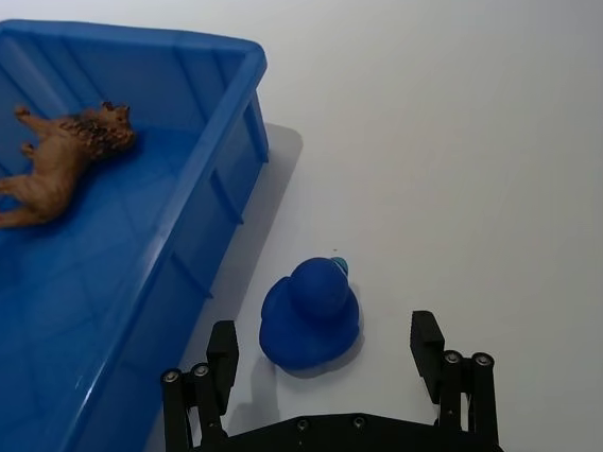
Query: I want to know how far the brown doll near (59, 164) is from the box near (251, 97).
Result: That's roughly 128 millimetres.
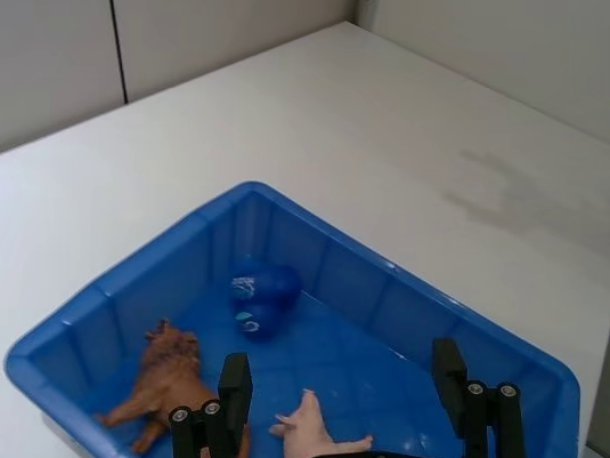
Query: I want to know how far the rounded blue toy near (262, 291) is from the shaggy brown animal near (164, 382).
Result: That's roughly 78 millimetres.
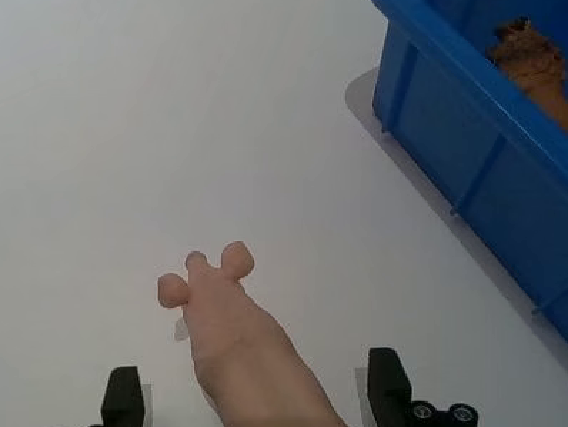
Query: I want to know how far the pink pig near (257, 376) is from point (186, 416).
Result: That's roughly 47 millimetres.
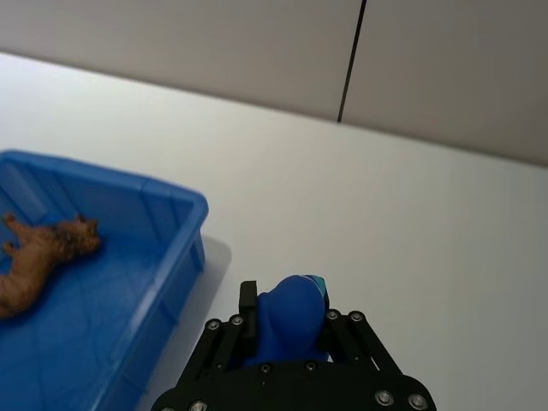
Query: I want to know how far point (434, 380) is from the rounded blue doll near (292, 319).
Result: That's roughly 157 millimetres.
